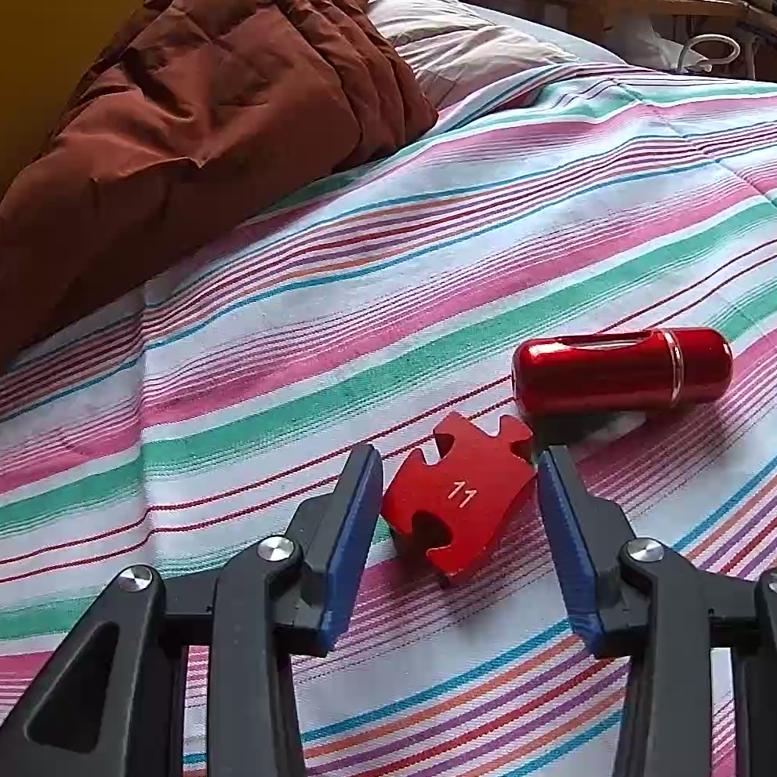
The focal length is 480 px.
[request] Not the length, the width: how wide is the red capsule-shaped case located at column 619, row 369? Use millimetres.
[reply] 24 millimetres
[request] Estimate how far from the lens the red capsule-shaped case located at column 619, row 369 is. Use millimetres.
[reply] 139 millimetres
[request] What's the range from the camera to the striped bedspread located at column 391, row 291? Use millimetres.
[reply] 188 millimetres
